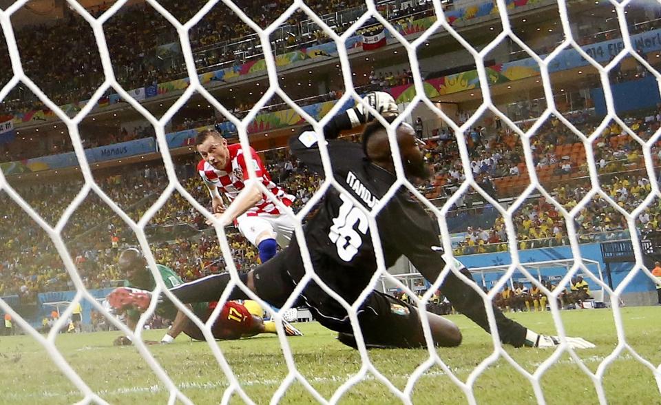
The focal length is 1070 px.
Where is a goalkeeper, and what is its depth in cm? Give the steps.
Location: (355, 247)
Edge pixels: (290, 144), (586, 347)
Span in pixels = √((586 - 290)² + (347 - 144)²) = 359 px
True span ≈ 147.2 cm
Distance from the camera = focal length · true span / span in pixels = 1070 · 147.2 / 359 = 438.7 cm
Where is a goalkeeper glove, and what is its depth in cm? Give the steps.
Location: (554, 341)
Edge pixels: (525, 338), (593, 344)
Span in pixels = √((593 - 525)² + (344 - 338)²) = 68 px
True span ≈ 27.2 cm
Distance from the camera = focal length · true span / span in pixels = 1070 · 27.2 / 68 = 428.0 cm
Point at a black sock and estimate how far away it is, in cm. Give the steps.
Location: (208, 289)
Edge pixels: (163, 295), (245, 282)
Span in pixels = √((245 - 163)² + (295 - 282)²) = 83 px
True span ≈ 36.4 cm
Distance from the camera = focal length · true span / span in pixels = 1070 · 36.4 / 83 = 469.3 cm
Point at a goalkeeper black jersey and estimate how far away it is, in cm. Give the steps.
Location: (352, 223)
Edge pixels: (295, 136), (429, 279)
Span in pixels = √((429 - 295)² + (279 - 136)²) = 196 px
True span ≈ 79.6 cm
Distance from the camera = focal length · true span / span in pixels = 1070 · 79.6 / 196 = 434.6 cm
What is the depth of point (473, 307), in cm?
411.7
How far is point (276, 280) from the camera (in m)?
4.517
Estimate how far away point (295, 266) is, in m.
4.589
